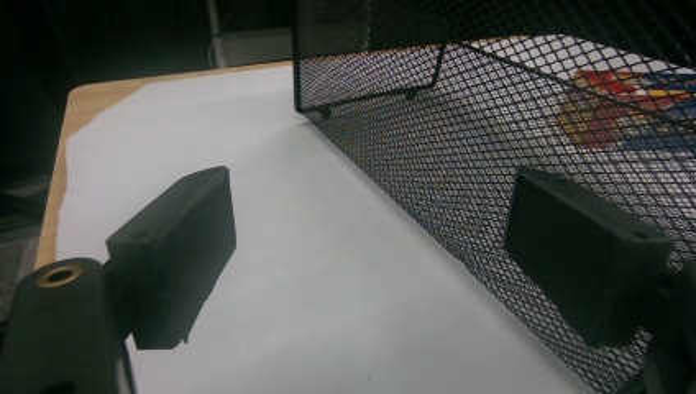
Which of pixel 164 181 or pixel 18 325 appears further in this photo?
pixel 164 181

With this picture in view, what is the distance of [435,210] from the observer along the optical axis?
0.245 meters

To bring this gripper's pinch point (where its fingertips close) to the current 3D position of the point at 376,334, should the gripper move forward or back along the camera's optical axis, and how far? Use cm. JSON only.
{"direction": "forward", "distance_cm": 6.6}

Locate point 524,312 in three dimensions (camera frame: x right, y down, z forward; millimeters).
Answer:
(92, 60, 184)

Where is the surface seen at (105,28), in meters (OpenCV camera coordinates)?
(-0.869, -0.605, 1.267)

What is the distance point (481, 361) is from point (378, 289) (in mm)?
61

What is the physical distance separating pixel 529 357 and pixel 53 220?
0.968 feet

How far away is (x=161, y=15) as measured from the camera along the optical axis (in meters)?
1.392

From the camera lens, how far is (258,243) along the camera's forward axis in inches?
8.58

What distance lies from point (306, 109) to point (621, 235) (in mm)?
295

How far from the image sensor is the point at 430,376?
15.8 cm

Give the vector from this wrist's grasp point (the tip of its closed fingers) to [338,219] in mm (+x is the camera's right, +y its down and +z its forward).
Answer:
(-11, 19, 131)

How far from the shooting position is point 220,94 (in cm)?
39.6

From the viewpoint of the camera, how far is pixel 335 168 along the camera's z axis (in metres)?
0.288

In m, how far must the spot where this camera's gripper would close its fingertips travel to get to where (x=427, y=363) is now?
0.103

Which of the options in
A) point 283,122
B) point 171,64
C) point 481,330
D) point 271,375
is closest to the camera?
point 271,375

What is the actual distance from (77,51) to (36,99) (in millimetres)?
210

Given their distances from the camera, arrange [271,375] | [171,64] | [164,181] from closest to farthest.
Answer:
1. [271,375]
2. [164,181]
3. [171,64]

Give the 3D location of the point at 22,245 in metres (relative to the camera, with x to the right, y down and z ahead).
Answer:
(-1.036, 0.153, 1.124)

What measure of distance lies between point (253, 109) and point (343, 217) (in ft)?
0.627

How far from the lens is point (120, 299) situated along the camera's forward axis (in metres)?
0.068

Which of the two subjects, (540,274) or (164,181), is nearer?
(540,274)

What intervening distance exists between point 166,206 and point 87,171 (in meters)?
0.248

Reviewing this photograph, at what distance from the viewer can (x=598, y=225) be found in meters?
0.074

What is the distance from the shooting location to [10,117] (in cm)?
117.5

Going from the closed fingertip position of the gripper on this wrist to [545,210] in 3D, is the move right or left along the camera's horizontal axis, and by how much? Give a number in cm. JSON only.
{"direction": "right", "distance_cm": 4.4}

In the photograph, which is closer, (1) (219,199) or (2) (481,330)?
(1) (219,199)
